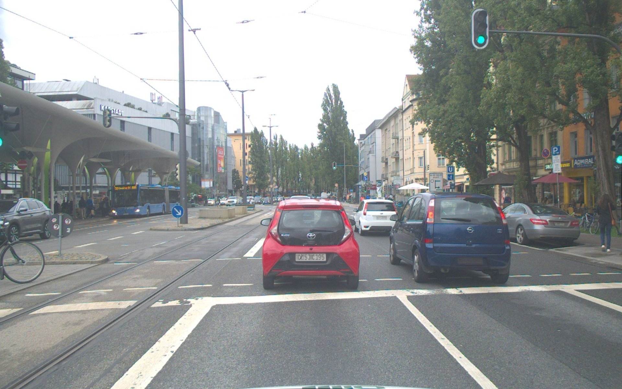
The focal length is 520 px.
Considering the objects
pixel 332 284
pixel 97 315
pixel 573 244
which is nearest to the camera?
pixel 97 315

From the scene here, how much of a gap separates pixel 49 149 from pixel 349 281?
37.5 m

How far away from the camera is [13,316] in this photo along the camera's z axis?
22.5ft

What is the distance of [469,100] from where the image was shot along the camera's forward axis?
1221 inches

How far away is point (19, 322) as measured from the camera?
6.46 m

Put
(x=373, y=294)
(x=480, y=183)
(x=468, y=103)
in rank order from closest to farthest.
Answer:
(x=373, y=294), (x=468, y=103), (x=480, y=183)

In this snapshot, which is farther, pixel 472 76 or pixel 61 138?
pixel 61 138

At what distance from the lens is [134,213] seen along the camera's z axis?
4674cm

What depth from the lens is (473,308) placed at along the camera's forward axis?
7.38 metres

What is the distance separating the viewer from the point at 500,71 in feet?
76.8

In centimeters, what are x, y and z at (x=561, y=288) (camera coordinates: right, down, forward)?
(419, 159, 893)

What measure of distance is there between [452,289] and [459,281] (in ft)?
0.56

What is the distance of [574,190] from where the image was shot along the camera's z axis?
133ft

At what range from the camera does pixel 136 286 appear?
353 inches

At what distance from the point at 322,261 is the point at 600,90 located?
18.6m

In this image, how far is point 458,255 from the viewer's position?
8.76 metres

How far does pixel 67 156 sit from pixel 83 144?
290 centimetres

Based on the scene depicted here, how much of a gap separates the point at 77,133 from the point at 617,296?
120 feet

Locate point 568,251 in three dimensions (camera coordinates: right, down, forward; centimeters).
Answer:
(718, 164, 1491)

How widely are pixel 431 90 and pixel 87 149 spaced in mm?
30763

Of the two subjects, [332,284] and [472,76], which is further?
[472,76]

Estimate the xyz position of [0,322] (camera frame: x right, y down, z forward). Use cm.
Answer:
(-390, 154, 646)

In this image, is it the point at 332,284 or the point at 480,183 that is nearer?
the point at 332,284
